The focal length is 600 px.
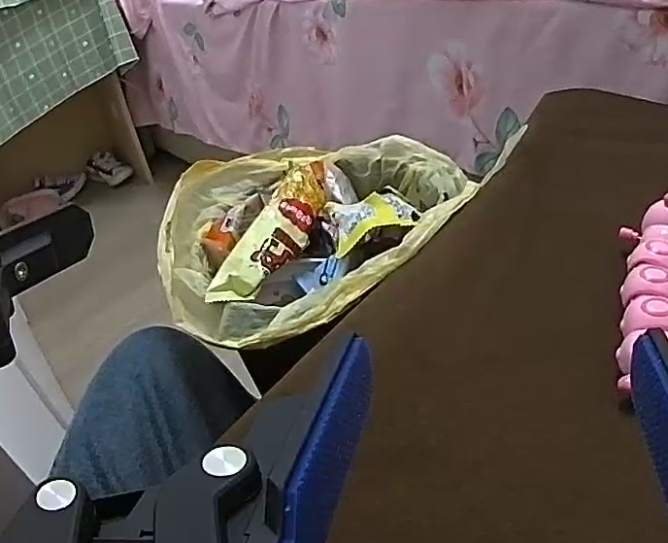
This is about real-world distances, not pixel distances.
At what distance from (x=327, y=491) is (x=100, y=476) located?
0.314 m

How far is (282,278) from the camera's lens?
438 mm

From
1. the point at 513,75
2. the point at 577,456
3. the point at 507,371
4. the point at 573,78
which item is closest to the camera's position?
the point at 577,456

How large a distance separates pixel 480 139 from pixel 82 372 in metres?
0.991

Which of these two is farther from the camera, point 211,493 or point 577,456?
point 577,456

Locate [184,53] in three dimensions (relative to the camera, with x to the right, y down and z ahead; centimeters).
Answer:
(-40.7, -53.3, 144.8)

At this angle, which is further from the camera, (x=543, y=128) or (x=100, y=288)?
(x=100, y=288)

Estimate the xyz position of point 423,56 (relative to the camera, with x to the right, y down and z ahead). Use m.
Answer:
(0.122, -0.308, 0.821)

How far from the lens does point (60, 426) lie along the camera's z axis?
29.64 inches

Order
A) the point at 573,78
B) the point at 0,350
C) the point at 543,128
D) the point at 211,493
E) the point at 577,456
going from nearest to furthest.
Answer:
1. the point at 211,493
2. the point at 0,350
3. the point at 577,456
4. the point at 543,128
5. the point at 573,78

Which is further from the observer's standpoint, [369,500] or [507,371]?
[507,371]

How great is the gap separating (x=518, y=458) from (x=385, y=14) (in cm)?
74.2

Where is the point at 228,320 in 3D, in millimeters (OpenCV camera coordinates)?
(-74, 34, 413)

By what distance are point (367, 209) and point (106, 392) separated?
0.761 ft

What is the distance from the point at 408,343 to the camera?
327mm

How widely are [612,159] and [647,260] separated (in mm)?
155

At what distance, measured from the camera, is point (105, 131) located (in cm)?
197.1

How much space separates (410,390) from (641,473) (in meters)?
0.121

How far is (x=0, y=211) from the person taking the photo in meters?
1.842

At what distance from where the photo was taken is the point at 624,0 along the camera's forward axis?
21.25 inches

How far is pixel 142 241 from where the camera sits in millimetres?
1622

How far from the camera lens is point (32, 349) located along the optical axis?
117.5 centimetres

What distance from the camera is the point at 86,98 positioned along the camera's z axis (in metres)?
1.869
